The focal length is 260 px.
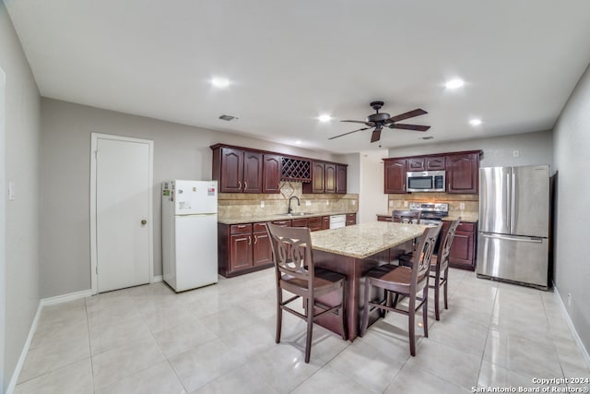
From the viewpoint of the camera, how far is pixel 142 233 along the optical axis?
12.1ft

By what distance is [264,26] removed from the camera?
5.62 feet

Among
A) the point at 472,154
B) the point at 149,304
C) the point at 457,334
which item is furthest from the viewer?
the point at 472,154

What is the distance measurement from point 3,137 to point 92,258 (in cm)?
225

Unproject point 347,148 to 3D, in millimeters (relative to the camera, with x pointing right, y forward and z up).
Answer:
(1212, 5938, 1137)

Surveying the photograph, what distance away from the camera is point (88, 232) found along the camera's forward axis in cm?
327

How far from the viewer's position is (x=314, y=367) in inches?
76.4

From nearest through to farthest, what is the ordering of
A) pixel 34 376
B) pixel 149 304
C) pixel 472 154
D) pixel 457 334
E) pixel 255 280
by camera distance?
1. pixel 34 376
2. pixel 457 334
3. pixel 149 304
4. pixel 255 280
5. pixel 472 154

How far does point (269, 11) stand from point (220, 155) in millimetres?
2847

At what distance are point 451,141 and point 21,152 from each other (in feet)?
20.3

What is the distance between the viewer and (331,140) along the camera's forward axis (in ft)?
17.1

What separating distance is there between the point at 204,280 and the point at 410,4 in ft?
12.2

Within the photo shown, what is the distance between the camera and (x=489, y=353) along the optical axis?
2.11 m

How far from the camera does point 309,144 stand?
18.4 feet

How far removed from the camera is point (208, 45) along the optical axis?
1.93m

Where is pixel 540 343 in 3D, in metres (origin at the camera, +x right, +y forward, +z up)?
(2.18, 2.26, -1.30)

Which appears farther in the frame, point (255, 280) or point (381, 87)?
point (255, 280)

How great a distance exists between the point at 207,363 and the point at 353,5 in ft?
8.82

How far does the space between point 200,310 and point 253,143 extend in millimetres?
3121

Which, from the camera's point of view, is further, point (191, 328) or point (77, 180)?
point (77, 180)

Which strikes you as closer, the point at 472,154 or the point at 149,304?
the point at 149,304

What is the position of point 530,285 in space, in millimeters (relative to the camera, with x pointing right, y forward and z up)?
(3396, 3680, -1276)

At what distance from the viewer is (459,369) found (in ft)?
6.30
